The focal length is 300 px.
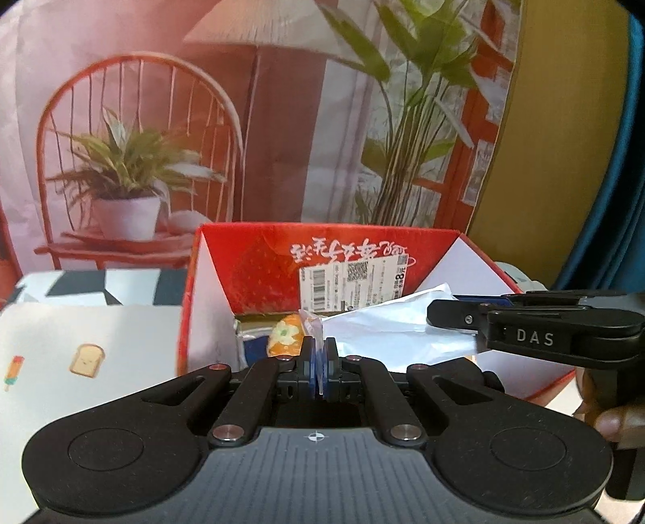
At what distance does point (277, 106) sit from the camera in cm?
42.4

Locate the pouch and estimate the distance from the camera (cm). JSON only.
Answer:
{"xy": [387, 327], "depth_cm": 20.5}

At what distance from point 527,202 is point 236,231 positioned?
0.636m

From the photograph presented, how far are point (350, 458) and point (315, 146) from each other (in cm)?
49.7

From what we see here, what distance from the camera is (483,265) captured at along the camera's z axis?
310mm

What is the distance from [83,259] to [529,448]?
68.9cm

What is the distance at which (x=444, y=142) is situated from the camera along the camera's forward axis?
0.513 metres

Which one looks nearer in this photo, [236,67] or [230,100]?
[236,67]

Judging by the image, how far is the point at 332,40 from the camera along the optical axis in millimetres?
371

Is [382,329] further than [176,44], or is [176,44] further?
[176,44]

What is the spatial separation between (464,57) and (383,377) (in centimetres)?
59.4

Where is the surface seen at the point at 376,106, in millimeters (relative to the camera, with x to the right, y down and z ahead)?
(101, -283, 455)

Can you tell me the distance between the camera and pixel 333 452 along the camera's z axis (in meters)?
0.054

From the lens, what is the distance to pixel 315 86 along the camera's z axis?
0.416 m

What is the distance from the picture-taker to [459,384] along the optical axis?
80 mm

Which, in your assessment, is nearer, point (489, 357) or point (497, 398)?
point (497, 398)

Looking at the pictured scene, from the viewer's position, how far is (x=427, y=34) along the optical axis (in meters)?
0.376

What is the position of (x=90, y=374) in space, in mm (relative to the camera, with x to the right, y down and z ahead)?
(-245, 111, 244)

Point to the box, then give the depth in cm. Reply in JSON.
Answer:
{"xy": [258, 266], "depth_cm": 30.8}
